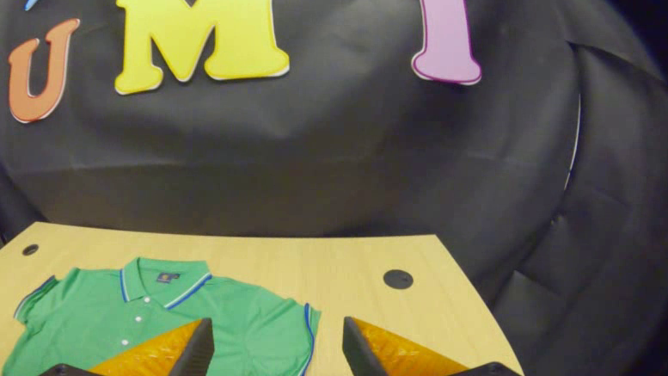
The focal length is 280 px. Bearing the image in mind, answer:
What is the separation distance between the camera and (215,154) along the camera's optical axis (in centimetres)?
46.3

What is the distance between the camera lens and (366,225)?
583mm

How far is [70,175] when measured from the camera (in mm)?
420

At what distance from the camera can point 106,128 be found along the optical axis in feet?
1.337

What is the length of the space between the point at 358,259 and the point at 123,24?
0.718m

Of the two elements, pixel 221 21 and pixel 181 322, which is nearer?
pixel 181 322

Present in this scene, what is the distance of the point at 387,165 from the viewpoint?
51.4cm

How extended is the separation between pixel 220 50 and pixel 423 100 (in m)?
0.366

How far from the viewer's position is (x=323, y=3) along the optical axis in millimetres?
388

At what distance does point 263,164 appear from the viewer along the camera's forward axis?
1.588ft

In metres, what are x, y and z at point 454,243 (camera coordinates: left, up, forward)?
(-0.295, -0.143, 0.610)

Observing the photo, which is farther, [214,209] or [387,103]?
[214,209]

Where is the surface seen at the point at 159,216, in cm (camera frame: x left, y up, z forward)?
(37.1, -6.7, 50.7)

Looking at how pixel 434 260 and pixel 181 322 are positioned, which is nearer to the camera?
pixel 181 322

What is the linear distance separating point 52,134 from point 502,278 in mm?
1262

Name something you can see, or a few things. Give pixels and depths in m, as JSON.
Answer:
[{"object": "green polo shirt", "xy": [128, 323], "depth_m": 0.271}, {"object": "wooden table", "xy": [327, 266], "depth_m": 0.479}]

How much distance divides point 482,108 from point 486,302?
635 millimetres

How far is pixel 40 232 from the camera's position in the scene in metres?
0.424
